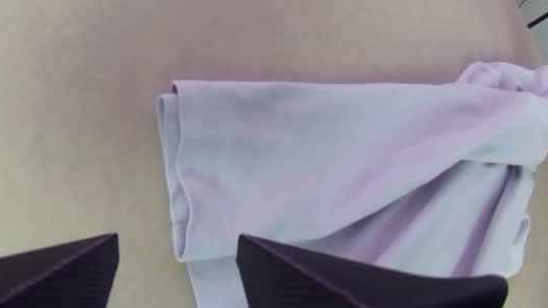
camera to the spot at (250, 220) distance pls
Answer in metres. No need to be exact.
0.18 m
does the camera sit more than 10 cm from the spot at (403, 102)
Yes
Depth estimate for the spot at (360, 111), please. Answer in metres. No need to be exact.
0.22 m
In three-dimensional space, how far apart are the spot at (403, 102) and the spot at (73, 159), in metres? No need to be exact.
0.21 m
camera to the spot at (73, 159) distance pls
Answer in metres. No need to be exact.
0.14 m
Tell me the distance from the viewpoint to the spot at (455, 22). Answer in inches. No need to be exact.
14 in
